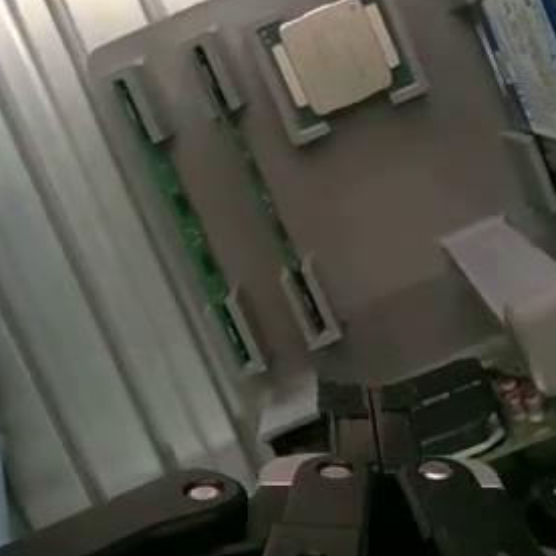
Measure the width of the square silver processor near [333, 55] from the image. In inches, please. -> ~1.9 in
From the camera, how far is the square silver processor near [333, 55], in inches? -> ~13.6 in
